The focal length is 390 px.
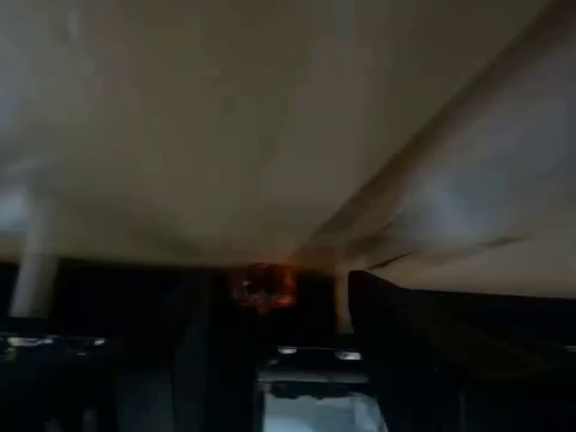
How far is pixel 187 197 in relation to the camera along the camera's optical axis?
68 mm

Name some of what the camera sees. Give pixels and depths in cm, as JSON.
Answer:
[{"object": "orange trinket", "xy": [264, 286], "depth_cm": 11.5}]

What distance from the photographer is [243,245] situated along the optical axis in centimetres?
9.7

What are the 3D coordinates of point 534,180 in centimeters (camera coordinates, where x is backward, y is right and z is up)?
(-6.1, 3.7, 0.5)

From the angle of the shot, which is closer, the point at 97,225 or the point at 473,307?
the point at 97,225

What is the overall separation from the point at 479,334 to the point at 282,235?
0.043 meters

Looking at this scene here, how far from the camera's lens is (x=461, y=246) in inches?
3.78

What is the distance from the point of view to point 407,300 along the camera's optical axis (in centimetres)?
8.6

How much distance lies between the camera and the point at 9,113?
45 millimetres

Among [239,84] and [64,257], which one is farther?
[64,257]

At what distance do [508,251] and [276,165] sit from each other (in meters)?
0.073

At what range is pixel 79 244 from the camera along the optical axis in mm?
98

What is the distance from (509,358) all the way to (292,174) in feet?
0.147

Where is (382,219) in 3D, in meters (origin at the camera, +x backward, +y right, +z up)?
(-0.077, 0.018, -0.001)

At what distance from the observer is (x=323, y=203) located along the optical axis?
69 millimetres

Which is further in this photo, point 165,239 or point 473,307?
point 473,307

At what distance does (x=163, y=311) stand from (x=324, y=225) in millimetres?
36

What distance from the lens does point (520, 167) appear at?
5.6 cm
